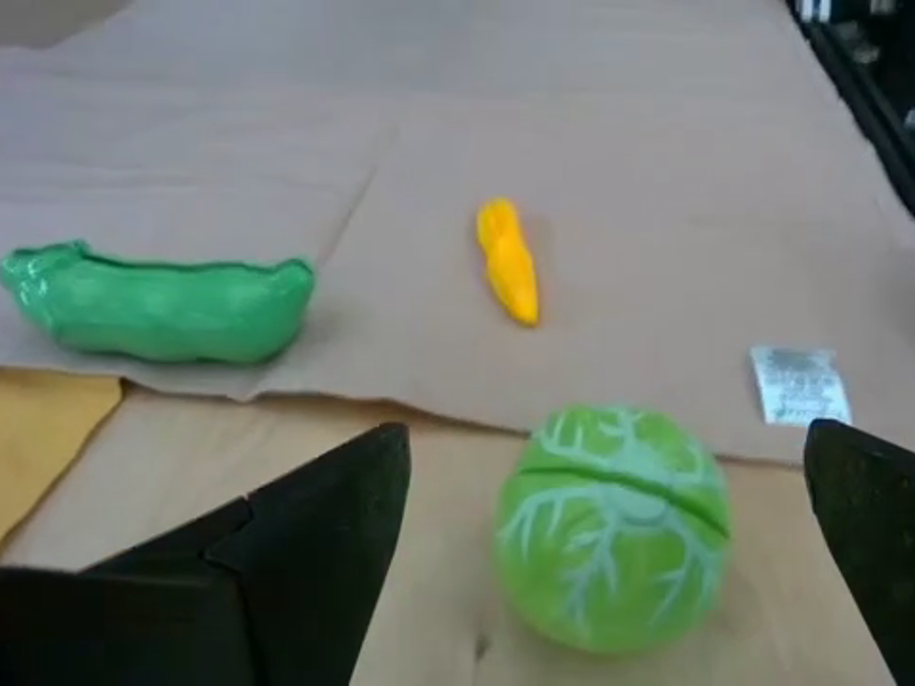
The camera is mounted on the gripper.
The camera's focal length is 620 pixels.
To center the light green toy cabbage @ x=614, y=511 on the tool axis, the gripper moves 0.004 m to the right and 0.011 m down.
